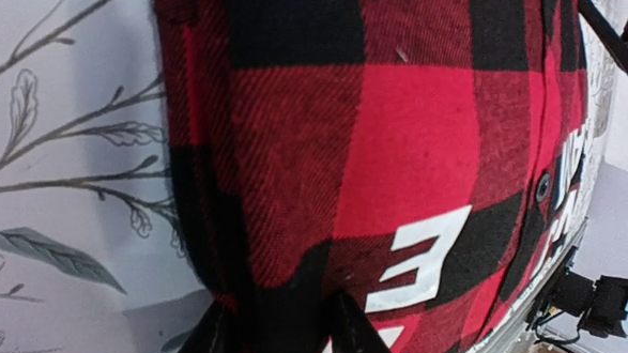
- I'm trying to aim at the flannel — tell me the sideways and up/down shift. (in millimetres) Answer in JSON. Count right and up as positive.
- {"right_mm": 18, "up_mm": 69}
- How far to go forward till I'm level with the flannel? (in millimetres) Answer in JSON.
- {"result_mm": 7}
